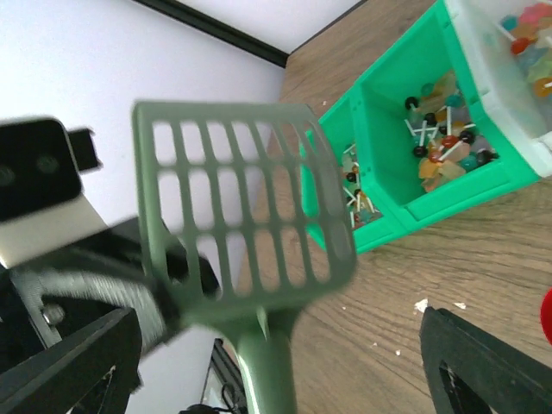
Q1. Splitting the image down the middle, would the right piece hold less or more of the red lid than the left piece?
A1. More

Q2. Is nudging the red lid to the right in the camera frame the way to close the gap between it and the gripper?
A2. No

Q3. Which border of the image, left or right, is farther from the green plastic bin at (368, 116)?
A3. Left

